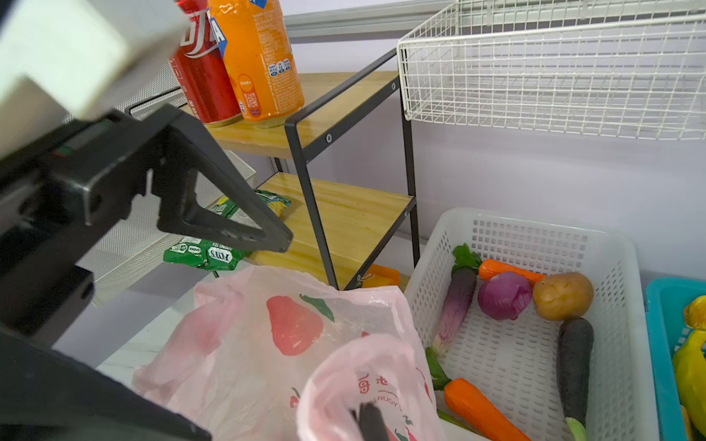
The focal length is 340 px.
Q: Is distance camera to pixel (439, 2) smaller than 9 inches? Answer yes or no.
A: No
Q: Checking: how far is pixel (697, 249) from my camera right now?
A: About 17.4 inches
Q: distance from camera to pixel (670, 286)?
A: About 15.8 inches
Q: Is pixel (147, 46) set back farther from the camera than pixel (611, 296)? Answer yes or no.
A: No
Q: From the camera, how far is pixel (6, 31)?
A: About 2.8 inches
Q: I want to know how far pixel (187, 219) is from the camera.
A: About 7.7 inches
